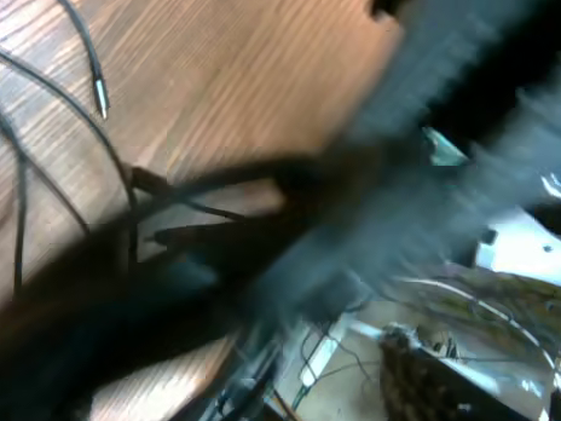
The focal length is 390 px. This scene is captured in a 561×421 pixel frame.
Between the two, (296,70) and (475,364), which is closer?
(296,70)

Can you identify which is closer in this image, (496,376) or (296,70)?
(296,70)

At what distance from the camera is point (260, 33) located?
1.248ft

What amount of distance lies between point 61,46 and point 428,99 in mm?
297

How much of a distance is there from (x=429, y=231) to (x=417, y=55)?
2.9cm

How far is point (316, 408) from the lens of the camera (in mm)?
1798

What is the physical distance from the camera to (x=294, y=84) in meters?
0.41

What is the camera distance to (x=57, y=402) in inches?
2.90

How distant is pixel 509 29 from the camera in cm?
6.7

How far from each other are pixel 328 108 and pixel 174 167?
0.20m

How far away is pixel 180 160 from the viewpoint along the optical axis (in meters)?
0.35

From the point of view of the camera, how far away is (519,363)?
1.30 meters

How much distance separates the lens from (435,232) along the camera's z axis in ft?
0.21

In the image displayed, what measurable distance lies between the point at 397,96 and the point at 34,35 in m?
0.29

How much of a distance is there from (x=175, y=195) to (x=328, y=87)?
0.709 feet

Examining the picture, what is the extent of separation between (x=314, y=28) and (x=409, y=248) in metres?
0.41

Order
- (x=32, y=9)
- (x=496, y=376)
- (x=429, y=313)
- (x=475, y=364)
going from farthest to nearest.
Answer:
(x=429, y=313) > (x=475, y=364) > (x=496, y=376) > (x=32, y=9)

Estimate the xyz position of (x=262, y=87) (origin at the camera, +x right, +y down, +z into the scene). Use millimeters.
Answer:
(-18, -122, 391)

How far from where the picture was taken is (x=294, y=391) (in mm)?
1731

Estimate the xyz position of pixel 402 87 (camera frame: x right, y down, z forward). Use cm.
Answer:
(2.0, -2.0, 6.6)

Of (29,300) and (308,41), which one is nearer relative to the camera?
(29,300)

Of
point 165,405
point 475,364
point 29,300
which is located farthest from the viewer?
point 475,364

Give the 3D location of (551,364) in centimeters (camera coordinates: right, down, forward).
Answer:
(75.1, 42.9, 115.6)
